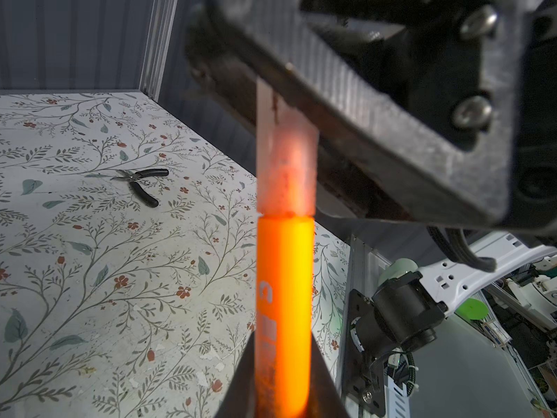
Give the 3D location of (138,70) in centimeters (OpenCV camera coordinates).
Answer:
(-39.1, -36.3, 65.7)

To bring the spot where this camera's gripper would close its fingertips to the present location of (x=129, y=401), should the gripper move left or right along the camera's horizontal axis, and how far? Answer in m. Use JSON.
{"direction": "left", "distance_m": 0.142}

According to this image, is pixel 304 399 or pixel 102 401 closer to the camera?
pixel 304 399

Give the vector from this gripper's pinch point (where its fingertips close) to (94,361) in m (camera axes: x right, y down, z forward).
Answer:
(-0.181, 0.089, 0.137)

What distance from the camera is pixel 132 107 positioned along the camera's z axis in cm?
57.8

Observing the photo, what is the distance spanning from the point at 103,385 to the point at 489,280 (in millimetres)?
458

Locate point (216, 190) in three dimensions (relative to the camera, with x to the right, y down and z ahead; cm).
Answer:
(-13.6, -3.7, 51.3)

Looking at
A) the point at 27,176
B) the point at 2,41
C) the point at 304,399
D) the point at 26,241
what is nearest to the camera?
the point at 304,399

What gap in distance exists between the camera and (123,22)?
1.808 feet

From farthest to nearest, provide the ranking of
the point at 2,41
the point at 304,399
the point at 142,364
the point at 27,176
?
the point at 2,41, the point at 27,176, the point at 142,364, the point at 304,399

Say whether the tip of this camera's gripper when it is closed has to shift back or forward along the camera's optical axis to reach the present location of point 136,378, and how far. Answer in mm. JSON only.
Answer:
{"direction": "forward", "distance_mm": 144}

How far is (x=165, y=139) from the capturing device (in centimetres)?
55.4

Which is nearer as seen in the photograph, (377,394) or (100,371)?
(100,371)

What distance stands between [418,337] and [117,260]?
416 mm

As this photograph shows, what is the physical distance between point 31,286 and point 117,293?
77 millimetres

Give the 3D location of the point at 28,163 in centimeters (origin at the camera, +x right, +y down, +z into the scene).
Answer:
(-36.3, -6.1, 34.2)

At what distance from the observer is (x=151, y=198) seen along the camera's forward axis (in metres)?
0.39

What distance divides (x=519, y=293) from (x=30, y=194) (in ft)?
5.00

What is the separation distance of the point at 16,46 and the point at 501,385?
1.18 metres

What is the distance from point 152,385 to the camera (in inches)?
9.47

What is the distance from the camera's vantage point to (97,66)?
0.56 metres

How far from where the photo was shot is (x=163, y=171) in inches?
18.01

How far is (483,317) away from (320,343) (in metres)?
0.60

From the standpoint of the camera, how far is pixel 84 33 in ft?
1.63

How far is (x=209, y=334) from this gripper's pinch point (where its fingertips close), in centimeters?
24.7

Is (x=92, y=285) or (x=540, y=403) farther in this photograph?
(x=540, y=403)

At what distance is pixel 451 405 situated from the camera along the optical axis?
1.373ft
